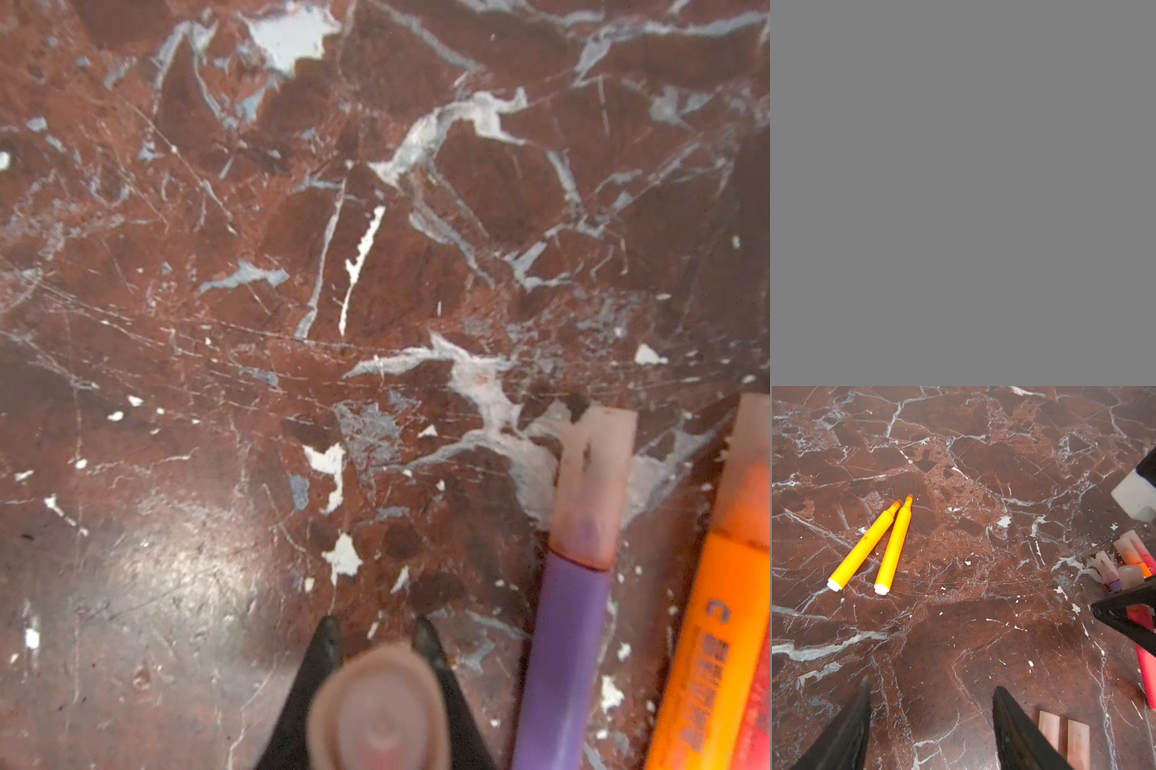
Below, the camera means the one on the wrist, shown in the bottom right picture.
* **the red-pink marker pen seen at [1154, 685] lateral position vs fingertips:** Right by 21.1 cm
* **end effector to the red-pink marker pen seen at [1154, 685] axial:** 7.5 cm
